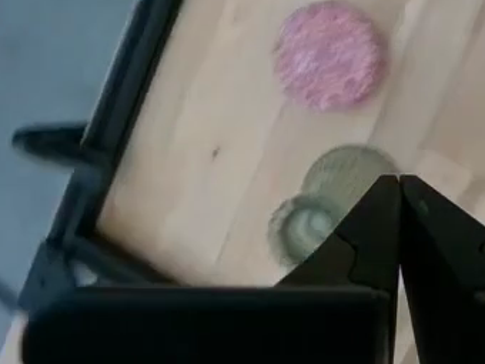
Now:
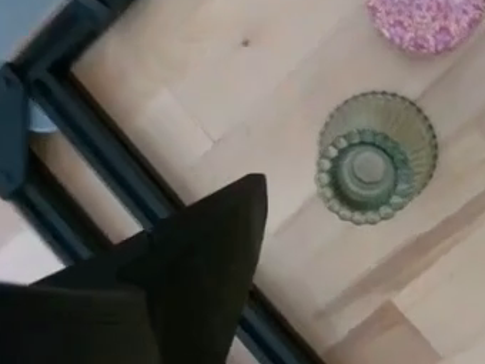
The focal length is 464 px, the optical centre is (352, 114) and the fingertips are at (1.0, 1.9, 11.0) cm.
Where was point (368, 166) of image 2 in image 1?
[310, 225]
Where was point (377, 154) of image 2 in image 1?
[315, 213]
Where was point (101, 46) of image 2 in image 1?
[110, 200]
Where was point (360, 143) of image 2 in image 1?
[297, 210]
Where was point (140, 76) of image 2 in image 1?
[147, 212]
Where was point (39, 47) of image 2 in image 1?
[63, 219]
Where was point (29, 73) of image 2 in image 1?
[63, 242]
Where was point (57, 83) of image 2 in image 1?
[89, 242]
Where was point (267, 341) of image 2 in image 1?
out of view
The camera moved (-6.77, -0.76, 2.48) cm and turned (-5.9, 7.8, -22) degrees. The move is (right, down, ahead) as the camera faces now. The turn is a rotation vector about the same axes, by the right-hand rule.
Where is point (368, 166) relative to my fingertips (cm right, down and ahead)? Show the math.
Match in image 1: (310, 225)
Lens distortion: small
With the camera's turn undone = (310, 225) rotated by (5.9, -7.8, 22) degrees = (218, 143)
Disparity in x = 218 - 368 = -150 px
Pixels from centre = 218 - 352 = -134 px
Depth = (focal length · move right - pixels from centre · move ahead) / disparity = (464 · (-6.77) - (-134) · 2.48) / (-150) = (-3141.28 - (-332.32)) / (-150) = -2808.96 / (-150) = 18.7 cm
Right of the camera = (x - centre x) · depth / focal length = (368 - 352) · 18.7 / 464 = 0.6 cm
Down from the camera = (y - centre y) · depth / focal length = (166 - 114) · 18.7 / 464 = 2.1 cm
Offset = (right, down, depth) - fingertips = (0.6, 2.1, 18.7) - (1.0, 1.9, 11.0) = (-0.4, 0.2, 7.7) cm
Between the fingers? no
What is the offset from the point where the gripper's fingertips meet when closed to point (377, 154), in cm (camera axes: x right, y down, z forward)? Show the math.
Match in image 1: (315, 213)
Lens distortion: small
With the camera's turn undone = (315, 213) rotated by (5.9, -7.8, 22) degrees = (227, 134)
Disparity in x = 227 - 377 = -150 px
Pixels from centre = 227 - 352 = -125 px
Depth = (focal length · move right - pixels from centre · move ahead) / disparity = (464 · (-6.77) - (-125) · 2.48) / (-150) = (-3141.28 - (-310)) / (-150) = -2831.28 / (-150) = 18.9 cm
Right of the camera = (x - centre x) · depth / focal length = (377 - 352) · 18.9 / 464 = 1.0 cm
Down from the camera = (y - centre y) · depth / focal length = (154 - 114) · 18.9 / 464 = 1.6 cm
Offset = (right, down, depth) - fingertips = (1.0, 1.6, 18.9) - (1.0, 1.9, 11.0) = (0.0, -0.3, 7.9) cm
Between the fingers? no
